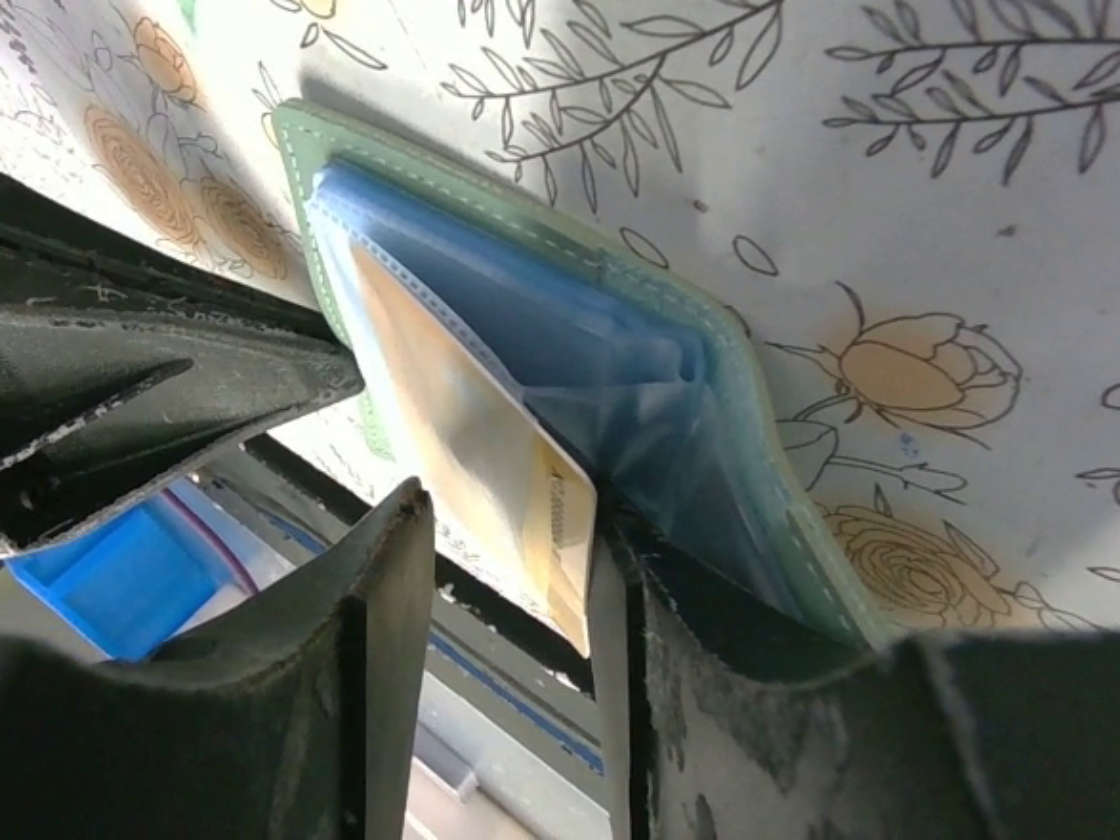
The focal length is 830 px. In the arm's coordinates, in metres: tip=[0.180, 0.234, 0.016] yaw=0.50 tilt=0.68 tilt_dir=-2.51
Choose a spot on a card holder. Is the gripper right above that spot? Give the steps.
Card holder: at (500, 252)
Going straight down, the gripper lands at: (509, 490)
Error right in the picture ≈ -0.009 m
Error up in the picture ≈ 0.047 m
Picture right, in the arm's axes = (cos(yaw), sin(yaw)) = (cos(0.50), sin(0.50)) = (0.878, 0.479)
Picture up, in the arm's axes = (-sin(yaw), cos(yaw)) = (-0.479, 0.878)
Move = error right * picture right + error up * picture up = -0.009 * (0.878, 0.479) + 0.047 * (-0.479, 0.878) = (-0.030, 0.037) m
Target = tip + move = (0.180, 0.234) + (-0.030, 0.037) = (0.150, 0.271) m
Length of the move = sqrt((-0.030)^2 + 0.037^2) = 0.048 m
Lined up (within 0.02 m)? 0.048 >= 0.02, so no
